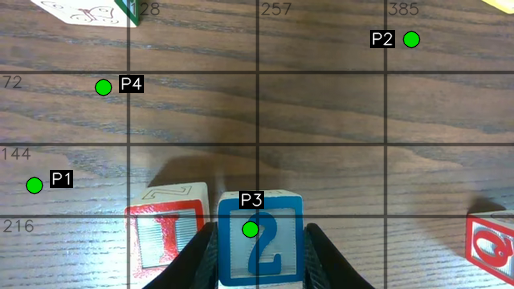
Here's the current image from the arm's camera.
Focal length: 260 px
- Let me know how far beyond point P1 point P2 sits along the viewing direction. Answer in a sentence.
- From the camera, point P2 is more distant than point P1 by 22 millimetres.
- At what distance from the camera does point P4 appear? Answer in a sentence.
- The distance between the lens and point P4 is 121 millimetres.
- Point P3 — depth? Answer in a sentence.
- Relative to the camera, point P3 sits at a depth of 87 millimetres.
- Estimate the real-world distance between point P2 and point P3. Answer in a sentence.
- The actual distance between point P2 and point P3 is close to 134 millimetres.
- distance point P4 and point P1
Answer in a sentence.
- Point P4 and point P1 sit about 56 millimetres from each other.
